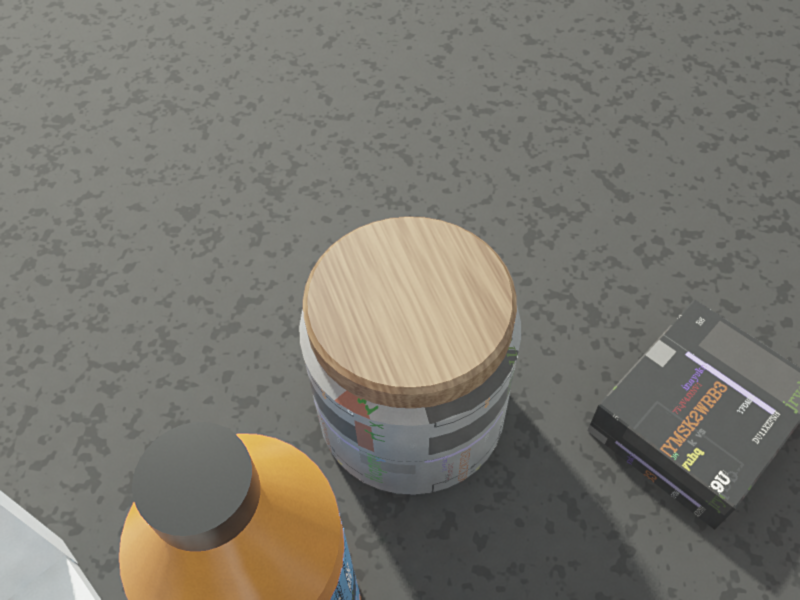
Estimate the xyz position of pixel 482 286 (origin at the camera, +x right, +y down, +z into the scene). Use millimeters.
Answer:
(32, -5, 298)

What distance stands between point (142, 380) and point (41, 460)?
58mm

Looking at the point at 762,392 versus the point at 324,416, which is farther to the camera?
the point at 762,392

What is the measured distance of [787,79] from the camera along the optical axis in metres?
0.505

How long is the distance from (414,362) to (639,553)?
144 mm

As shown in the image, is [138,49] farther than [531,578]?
Yes

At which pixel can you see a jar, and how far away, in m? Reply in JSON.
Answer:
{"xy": [410, 352], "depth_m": 0.282}

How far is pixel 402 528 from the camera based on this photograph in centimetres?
34.5

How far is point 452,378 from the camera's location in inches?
10.85

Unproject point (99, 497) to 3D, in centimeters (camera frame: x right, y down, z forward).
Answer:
(-13.8, 9.1, 35.6)

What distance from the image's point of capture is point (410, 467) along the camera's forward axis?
1.054 ft

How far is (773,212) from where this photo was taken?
1.451 feet

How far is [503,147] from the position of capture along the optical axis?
476 mm

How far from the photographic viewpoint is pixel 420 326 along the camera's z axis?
288 millimetres

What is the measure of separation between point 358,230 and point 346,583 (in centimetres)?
13.5

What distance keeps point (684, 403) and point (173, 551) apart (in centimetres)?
23.4

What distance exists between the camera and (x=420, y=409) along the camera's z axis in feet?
0.940

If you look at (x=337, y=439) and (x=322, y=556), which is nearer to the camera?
(x=322, y=556)
